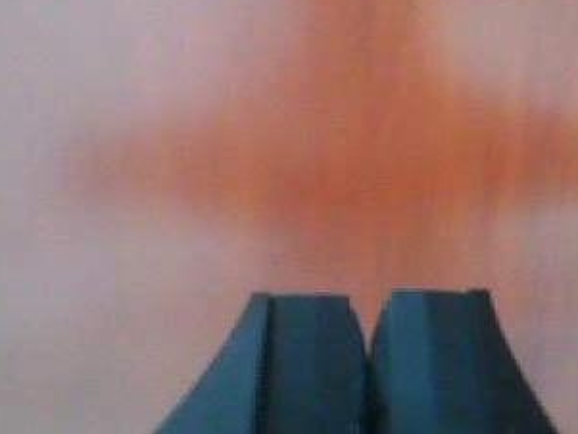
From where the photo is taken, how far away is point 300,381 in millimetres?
94

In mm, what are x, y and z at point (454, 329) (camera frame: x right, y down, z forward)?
(16, 11, 96)

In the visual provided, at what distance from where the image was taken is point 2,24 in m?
0.19

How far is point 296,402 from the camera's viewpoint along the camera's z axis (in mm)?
91

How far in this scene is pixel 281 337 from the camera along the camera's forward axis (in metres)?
0.10

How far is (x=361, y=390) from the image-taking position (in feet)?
0.30

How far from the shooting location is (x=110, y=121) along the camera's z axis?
0.19 meters

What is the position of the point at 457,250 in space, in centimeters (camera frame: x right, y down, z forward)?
(3.4, 0.7, 19.4)

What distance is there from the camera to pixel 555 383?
0.20 metres

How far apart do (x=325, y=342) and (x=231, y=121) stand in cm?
10.0

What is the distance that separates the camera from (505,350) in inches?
3.82

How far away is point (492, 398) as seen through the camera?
3.49 inches

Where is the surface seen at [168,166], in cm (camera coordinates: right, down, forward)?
(-2.4, -1.0, 19.4)

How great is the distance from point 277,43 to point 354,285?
5.2 cm

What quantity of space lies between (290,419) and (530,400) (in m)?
0.02

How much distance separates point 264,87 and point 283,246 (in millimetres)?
33
